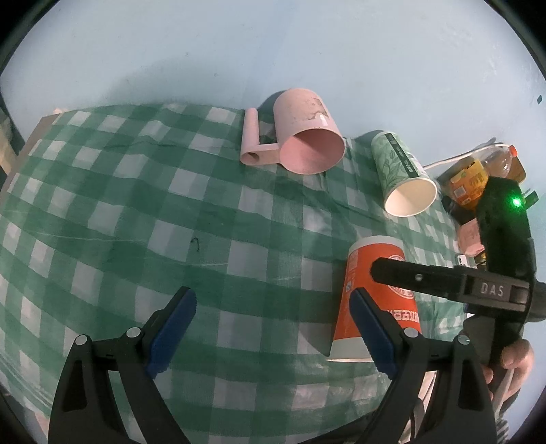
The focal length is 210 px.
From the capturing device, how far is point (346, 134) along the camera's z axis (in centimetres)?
31.8

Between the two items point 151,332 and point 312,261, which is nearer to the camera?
point 151,332

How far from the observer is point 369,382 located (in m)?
0.168

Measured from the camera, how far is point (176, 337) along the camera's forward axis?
80 mm

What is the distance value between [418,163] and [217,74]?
11.90 inches

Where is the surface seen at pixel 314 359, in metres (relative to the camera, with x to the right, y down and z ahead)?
(0.039, 0.119, 0.163)

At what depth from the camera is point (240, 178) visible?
212 millimetres

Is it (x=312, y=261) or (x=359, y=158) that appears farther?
(x=359, y=158)

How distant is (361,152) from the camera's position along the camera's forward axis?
0.318 m

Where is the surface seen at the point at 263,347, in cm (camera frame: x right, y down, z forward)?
(-0.6, 9.7, 15.5)

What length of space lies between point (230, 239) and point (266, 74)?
211 millimetres

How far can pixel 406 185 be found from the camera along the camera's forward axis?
0.920 ft

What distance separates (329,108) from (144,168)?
0.865 ft

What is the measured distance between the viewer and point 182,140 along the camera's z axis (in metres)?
0.206

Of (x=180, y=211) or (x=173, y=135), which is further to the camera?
(x=173, y=135)

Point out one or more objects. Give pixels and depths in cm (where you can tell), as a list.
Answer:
- pink mug (307,133)
- green patterned paper cup (403,174): 22.9 cm
- green checked cloth (136,204): 16.2 cm
- orange paper cup (360,274): 16.1 cm

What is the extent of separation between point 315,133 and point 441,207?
381mm

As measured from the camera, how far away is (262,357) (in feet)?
0.496
